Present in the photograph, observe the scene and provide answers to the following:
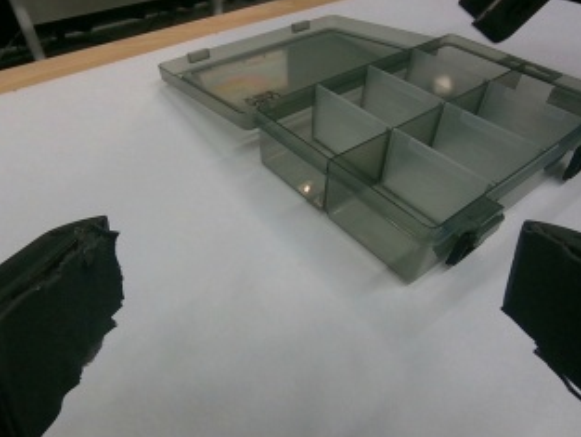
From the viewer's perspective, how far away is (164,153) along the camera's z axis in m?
0.274

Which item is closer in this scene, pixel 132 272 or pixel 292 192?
pixel 132 272

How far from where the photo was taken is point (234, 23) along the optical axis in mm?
495

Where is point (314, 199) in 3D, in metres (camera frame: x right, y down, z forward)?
(0.014, -0.011, 0.236)

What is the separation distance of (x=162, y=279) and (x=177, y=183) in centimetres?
7.4

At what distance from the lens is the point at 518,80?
0.991ft

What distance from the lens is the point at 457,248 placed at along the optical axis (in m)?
0.201

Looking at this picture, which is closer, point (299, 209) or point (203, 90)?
point (299, 209)

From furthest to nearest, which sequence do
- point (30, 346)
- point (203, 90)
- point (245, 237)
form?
point (203, 90), point (245, 237), point (30, 346)

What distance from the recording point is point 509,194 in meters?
0.229

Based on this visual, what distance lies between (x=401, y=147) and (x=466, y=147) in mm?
52

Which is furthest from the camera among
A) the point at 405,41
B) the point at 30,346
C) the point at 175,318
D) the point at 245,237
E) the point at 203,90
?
the point at 405,41

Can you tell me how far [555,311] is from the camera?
0.079m

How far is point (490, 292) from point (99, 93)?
0.319 m

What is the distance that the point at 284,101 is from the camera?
0.835 feet

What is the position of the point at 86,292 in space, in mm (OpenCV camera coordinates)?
(-38, 14, 74)

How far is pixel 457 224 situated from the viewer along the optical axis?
18.4 cm

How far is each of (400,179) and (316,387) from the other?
0.427ft

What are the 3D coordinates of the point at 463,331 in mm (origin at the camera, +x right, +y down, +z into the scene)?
(79, 52, 188)

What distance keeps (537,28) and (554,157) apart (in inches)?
12.03

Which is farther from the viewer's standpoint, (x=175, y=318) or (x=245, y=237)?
(x=245, y=237)

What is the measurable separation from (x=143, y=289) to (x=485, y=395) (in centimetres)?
16.0

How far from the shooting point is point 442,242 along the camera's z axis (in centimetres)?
18.7
